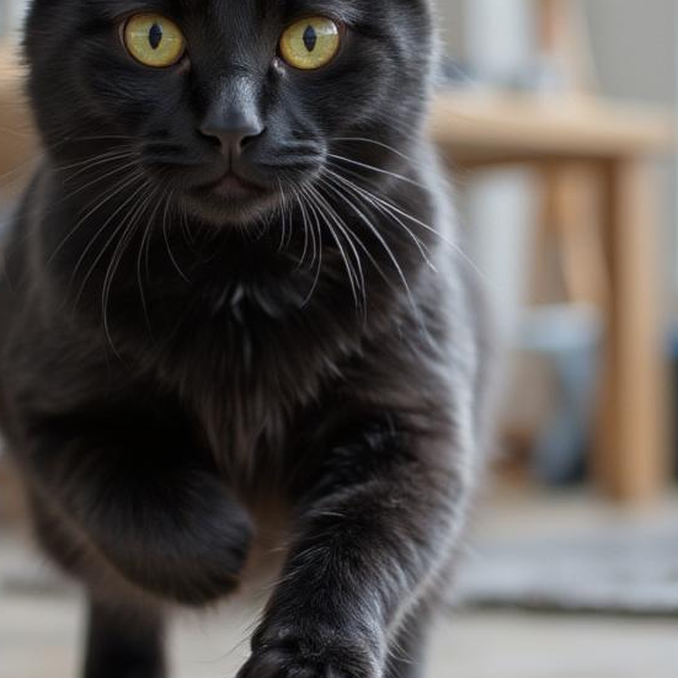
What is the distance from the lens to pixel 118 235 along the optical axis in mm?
1311

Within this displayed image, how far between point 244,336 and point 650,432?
3.35 m

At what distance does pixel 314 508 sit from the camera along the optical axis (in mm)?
1249

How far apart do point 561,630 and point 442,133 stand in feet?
5.51

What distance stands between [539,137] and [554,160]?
38 centimetres

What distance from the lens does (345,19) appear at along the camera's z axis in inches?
49.8

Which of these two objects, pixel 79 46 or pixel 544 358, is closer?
pixel 79 46

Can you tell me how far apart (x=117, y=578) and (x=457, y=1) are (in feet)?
15.3

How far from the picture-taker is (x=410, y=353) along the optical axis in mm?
1328

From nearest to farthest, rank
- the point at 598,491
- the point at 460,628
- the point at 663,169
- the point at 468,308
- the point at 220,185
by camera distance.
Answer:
1. the point at 220,185
2. the point at 468,308
3. the point at 460,628
4. the point at 598,491
5. the point at 663,169

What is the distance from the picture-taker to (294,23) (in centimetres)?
123

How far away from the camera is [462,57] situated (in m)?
5.87

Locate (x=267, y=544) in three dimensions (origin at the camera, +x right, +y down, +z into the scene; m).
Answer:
(-0.05, 0.15, 1.39)

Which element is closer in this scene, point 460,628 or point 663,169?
point 460,628

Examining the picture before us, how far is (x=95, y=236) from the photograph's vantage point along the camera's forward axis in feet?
4.26

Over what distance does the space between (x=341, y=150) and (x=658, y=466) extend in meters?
3.41

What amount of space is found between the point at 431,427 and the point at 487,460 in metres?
0.39

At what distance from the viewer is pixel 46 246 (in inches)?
53.1

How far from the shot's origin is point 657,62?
19.8ft

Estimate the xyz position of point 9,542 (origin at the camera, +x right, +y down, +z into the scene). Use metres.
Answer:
(-0.63, 0.39, 3.67)

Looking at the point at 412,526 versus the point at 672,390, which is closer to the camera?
the point at 412,526

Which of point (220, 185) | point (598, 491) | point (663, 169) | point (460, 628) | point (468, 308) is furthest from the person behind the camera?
point (663, 169)

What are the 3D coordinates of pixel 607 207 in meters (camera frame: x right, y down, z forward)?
(0.63, -0.31, 4.61)
